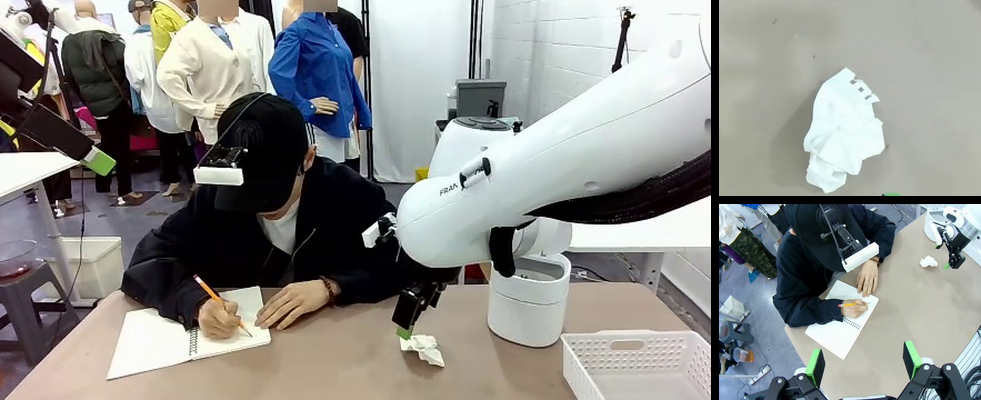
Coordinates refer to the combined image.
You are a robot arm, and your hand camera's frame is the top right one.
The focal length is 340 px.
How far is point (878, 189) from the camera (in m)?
0.26
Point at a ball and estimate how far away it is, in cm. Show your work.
Position in the image: (842, 135)
Opposite edges: (809, 158), (875, 95)
Size in pixels = √((875 - 809)² + (158 - 95)²) = 91 px
True size ≈ 6.5 cm
Depth = focal length × true size / size in pixels = 340 × 6.5 / 91 = 24.3 cm
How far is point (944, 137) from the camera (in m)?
0.26
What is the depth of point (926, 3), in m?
0.24
